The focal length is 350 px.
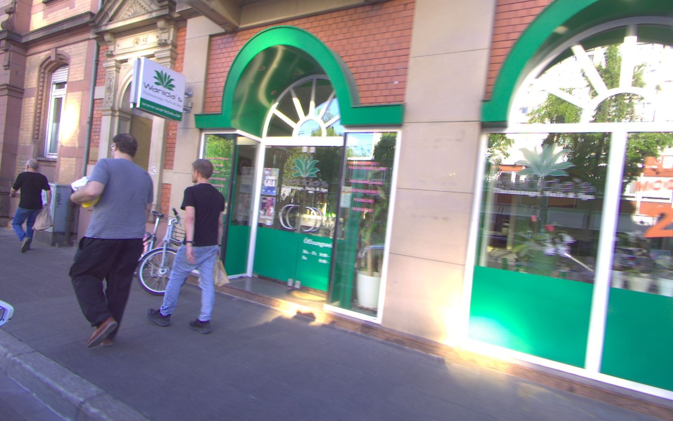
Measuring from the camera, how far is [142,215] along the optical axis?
3.16 metres

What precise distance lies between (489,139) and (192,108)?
15.1 ft

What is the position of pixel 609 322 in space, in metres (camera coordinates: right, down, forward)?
(2.46, 0.89, 3.14)

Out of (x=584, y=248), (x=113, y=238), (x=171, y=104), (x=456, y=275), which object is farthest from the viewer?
(x=584, y=248)

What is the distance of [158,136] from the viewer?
6178mm

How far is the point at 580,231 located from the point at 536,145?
7439 millimetres

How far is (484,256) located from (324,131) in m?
2.85

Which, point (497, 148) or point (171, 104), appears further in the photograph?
point (171, 104)

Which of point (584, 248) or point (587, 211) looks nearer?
point (587, 211)

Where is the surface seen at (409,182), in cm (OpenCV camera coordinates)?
(81, -40, 389)

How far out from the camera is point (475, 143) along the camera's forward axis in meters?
3.61

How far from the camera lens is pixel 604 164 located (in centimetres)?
822

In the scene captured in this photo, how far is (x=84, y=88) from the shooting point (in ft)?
24.9

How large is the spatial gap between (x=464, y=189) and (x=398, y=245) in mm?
925

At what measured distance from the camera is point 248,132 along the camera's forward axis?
216 inches

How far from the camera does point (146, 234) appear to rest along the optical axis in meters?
3.22

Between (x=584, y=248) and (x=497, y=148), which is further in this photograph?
(x=584, y=248)

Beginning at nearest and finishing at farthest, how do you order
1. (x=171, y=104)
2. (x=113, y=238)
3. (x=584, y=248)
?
(x=113, y=238), (x=171, y=104), (x=584, y=248)

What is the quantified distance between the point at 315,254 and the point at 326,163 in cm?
562

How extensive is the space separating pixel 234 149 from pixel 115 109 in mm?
3450

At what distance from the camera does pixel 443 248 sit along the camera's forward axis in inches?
146

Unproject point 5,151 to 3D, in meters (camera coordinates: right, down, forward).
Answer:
(-8.58, -1.70, 8.91)

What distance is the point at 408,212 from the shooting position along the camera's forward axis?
3895 millimetres
